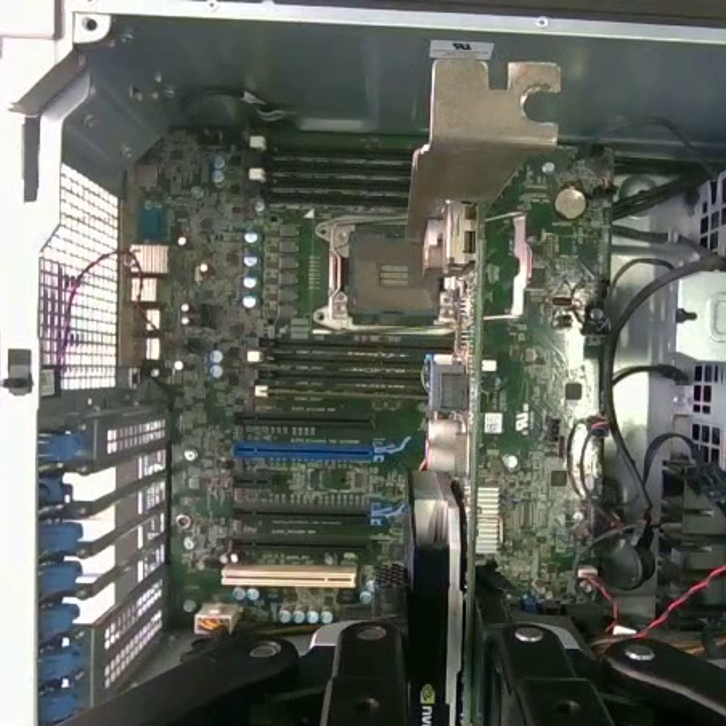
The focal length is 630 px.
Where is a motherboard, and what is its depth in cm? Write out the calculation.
Location: (326, 365)
Opposite edges: (159, 381), (596, 381)
Span in the image = 596 - 159 = 437 px
Real span: about 28.6 cm
Distance = focal length * real span / span in the image = 630 * 28.6 / 437 = 41.2 cm
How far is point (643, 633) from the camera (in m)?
0.34
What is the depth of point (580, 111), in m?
0.36
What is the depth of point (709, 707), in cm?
8.5
